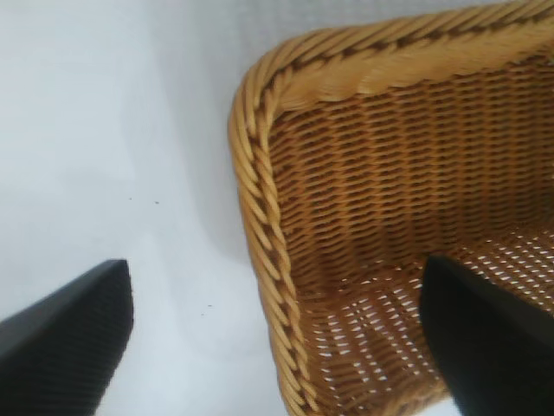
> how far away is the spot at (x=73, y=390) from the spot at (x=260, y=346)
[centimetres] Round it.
Around 22 centimeters.
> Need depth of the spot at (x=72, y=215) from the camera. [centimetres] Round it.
24 centimeters from the camera.
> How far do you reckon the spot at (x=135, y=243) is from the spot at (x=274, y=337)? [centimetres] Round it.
Best guess: 11 centimeters.
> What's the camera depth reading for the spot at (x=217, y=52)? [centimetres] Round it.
It's 25 centimeters away.
